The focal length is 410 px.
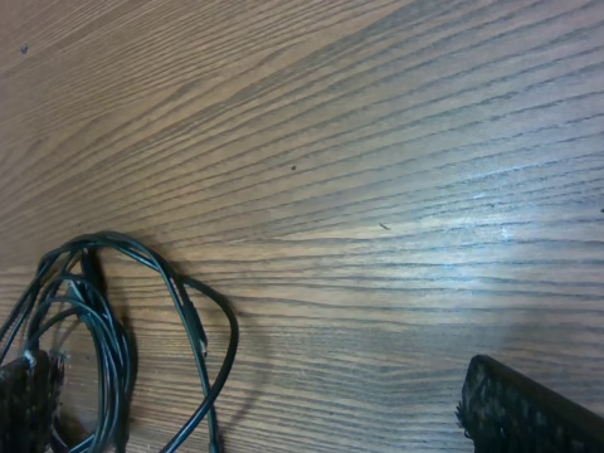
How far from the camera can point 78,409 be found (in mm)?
304

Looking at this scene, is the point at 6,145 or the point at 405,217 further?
the point at 6,145

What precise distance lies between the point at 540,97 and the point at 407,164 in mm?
65

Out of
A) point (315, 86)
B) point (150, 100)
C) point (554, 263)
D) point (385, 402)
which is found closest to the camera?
point (554, 263)

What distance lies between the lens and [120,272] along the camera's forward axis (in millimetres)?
299

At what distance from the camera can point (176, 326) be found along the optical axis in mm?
271

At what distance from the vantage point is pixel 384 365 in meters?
0.21

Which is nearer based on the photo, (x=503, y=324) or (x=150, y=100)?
(x=503, y=324)

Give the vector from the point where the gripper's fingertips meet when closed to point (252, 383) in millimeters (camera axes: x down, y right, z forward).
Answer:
(60, -22, 149)

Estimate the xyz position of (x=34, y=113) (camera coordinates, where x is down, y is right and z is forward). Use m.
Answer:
(-0.109, -0.259, 0.371)

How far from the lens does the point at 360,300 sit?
0.22m

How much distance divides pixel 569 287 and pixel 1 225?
453mm

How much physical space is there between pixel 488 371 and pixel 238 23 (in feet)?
0.87

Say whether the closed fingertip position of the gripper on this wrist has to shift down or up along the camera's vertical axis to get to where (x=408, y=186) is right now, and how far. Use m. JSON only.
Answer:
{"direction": "up", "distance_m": 0.055}

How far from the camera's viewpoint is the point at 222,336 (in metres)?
0.26

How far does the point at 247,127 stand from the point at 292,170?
1.81 inches

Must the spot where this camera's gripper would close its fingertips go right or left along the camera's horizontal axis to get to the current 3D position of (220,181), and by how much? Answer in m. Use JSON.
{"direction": "left", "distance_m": 0.046}

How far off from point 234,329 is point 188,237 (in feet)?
0.23

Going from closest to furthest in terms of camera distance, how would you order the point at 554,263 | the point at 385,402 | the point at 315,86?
the point at 554,263 < the point at 385,402 < the point at 315,86

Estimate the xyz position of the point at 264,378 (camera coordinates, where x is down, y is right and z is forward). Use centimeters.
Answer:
(8.9, -2.2, 24.0)

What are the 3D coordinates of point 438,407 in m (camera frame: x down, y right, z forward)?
(0.086, 0.065, 0.200)

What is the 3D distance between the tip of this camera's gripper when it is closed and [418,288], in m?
0.13

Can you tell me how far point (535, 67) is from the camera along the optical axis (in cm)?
19.8

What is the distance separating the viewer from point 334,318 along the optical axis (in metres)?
0.23

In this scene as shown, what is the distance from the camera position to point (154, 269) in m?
0.28

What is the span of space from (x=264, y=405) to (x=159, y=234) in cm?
13.7

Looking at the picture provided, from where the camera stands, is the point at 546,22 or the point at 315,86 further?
the point at 315,86
